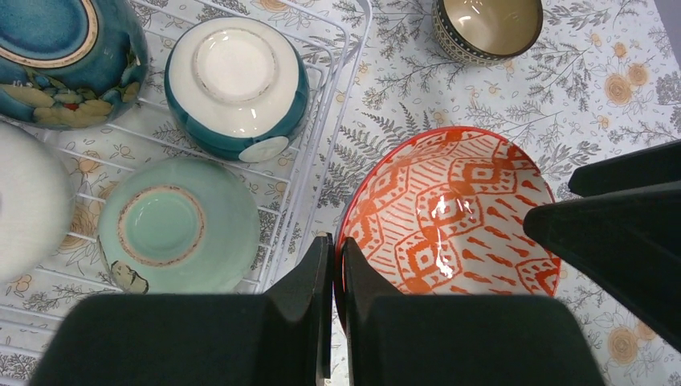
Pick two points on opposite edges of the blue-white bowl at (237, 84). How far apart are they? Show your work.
Real size ≈ 10.4 cm
Edges: (164, 78), (308, 99)
Size in the image = √((308 − 164)² + (99 − 78)²) = 146 px
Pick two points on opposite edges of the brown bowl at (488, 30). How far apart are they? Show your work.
Real size ≈ 10.3 cm
Edges: (435, 32), (540, 32)
Size in the image = 540 − 435 = 105 px
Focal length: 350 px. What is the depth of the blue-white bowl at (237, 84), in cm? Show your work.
Distance from the camera = focal length × real size ÷ size in the image = 350 × 10.4 ÷ 146 = 24.9 cm
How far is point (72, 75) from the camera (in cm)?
21.3
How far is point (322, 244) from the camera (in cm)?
12.8
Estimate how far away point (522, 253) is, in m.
0.176
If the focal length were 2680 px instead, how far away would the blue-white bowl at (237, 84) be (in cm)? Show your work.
Distance from the camera = focal length × real size ÷ size in the image = 2680 × 10.4 ÷ 146 = 190.9 cm
